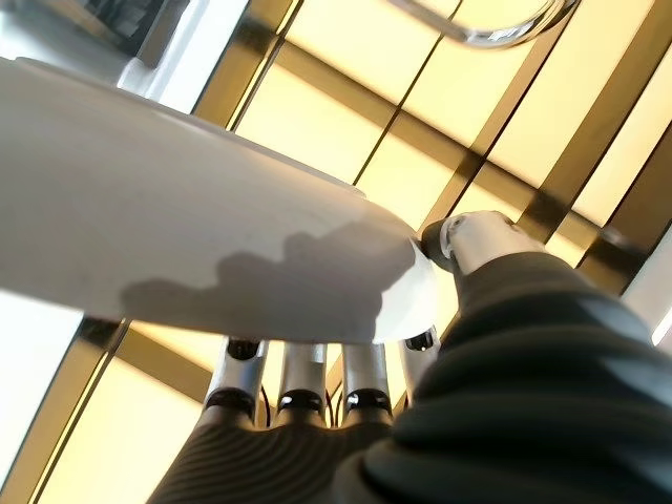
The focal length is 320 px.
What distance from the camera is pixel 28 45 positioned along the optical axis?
15.23 inches

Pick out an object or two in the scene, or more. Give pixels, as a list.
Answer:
- plate [188, 242]
